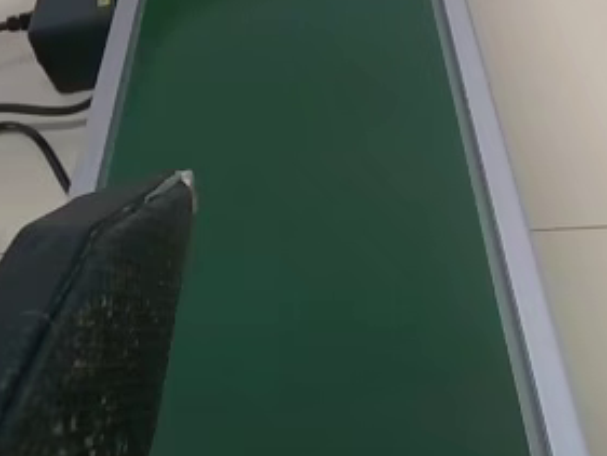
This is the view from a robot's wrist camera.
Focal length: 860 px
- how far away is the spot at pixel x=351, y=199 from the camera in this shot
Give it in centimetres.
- 17.7 cm.
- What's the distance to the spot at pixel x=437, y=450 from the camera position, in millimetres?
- It's roughly 138 mm from the lens.
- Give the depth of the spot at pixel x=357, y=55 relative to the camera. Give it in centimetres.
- 20.9 cm, roughly.
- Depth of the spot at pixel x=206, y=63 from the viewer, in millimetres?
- I'd say 218 mm.
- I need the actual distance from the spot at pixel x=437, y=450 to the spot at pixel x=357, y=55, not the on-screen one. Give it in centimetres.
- approx 10.5 cm
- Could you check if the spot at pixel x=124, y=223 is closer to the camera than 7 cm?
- no
